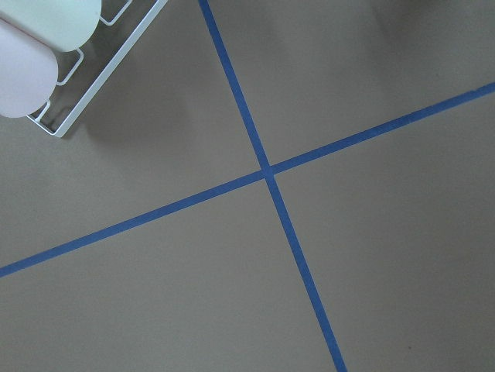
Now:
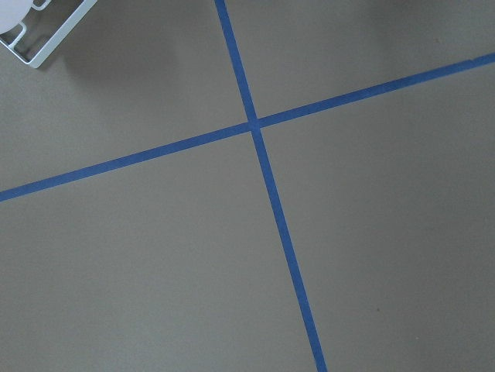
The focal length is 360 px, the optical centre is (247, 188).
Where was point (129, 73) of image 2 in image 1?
[146, 134]
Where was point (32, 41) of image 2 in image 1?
[56, 113]
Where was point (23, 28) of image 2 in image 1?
[47, 103]
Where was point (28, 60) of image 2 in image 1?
[53, 131]
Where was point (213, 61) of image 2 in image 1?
[223, 116]
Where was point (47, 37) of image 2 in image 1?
[69, 108]
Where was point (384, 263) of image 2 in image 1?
[411, 299]
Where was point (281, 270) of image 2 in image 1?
[306, 314]
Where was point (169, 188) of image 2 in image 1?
[191, 240]
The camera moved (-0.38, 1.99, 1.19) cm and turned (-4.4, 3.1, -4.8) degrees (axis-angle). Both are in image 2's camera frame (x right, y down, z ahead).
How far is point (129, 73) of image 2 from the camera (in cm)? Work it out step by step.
Same point in image 1: (146, 134)
Lens distortion: small
Corrected for the turn = (146, 134) rotated by (4.4, -3.1, 4.8) degrees = (129, 95)
Parallax in y = 95 - 73 = 22 px
Pixels from centre = 95 - 188 = -93 px
Depth = (focal length · move down - pixels from centre · move ahead) / parallax = (360 · 1.99 - (-93) · 1.19) / 22 = (716.4 - (-110.67)) / 22 = 827.07 / 22 = 37.6 cm
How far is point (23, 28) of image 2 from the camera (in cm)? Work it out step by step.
Same point in image 1: (47, 103)
Lens distortion: small
Corrected for the turn = (47, 103) rotated by (4.4, -3.1, 4.8) degrees = (25, 52)
Parallax in y = 52 - 28 = 24 px
Pixels from centre = 52 - 188 = -136 px
Depth = (focal length · move down - pixels from centre · move ahead) / parallax = (360 · 1.99 - (-136) · 1.19) / 24 = (716.4 - (-161.84)) / 24 = 878.24 / 24 = 36.6 cm
